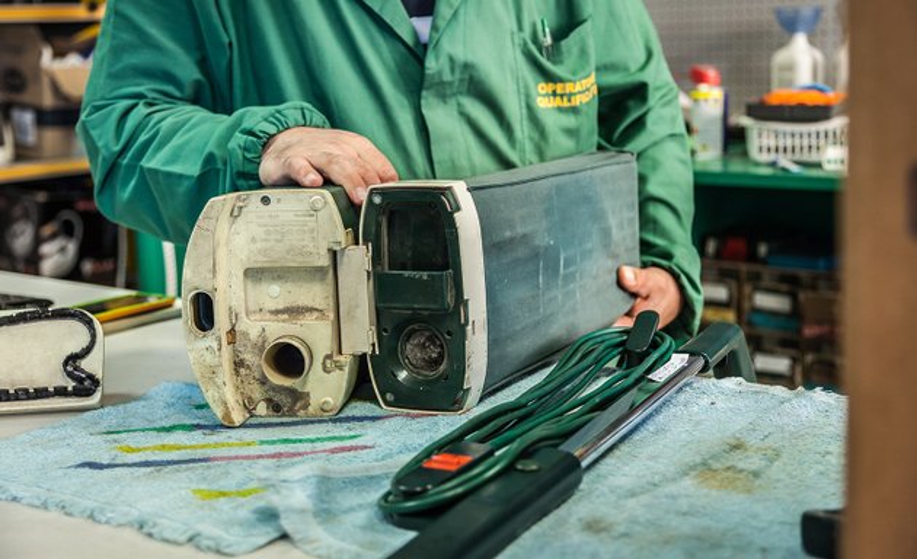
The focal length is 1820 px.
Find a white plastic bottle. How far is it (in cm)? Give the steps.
Pixel: (708, 112)
Opposite edges: (706, 66), (709, 159)
Span in pixels = √((709 − 706)² + (159 − 66)²) = 93 px
Real span ≈ 16.7 cm
Depth = focal length × real span / span in pixels = 1820 × 16.7 / 93 = 326.8 cm
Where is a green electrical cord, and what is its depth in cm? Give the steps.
Pixel: (534, 415)
Opposite edges: (383, 511), (663, 334)
Span in pixels = √((663 − 383)² + (511 − 334)²) = 331 px
Real span ≈ 27.0 cm
Depth = focal length × real span / span in pixels = 1820 × 27.0 / 331 = 148.5 cm
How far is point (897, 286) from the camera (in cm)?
103.3
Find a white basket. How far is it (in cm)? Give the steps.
Pixel: (792, 139)
Opposite edges: (745, 141), (846, 136)
Span in pixels = √((846 − 745)² + (141 − 136)²) = 101 px
Real span ≈ 17.1 cm
Depth = focal length × real span / span in pixels = 1820 × 17.1 / 101 = 308.1 cm
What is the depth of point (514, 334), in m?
1.64
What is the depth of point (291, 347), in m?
1.61
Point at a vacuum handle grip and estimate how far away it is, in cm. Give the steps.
Pixel: (722, 351)
Opposite edges: (695, 337), (754, 374)
Span in pixels = √((754 − 695)² + (374 − 337)²) = 70 px
Real span ≈ 6.7 cm
Depth = focal length × real span / span in pixels = 1820 × 6.7 / 70 = 174.2 cm
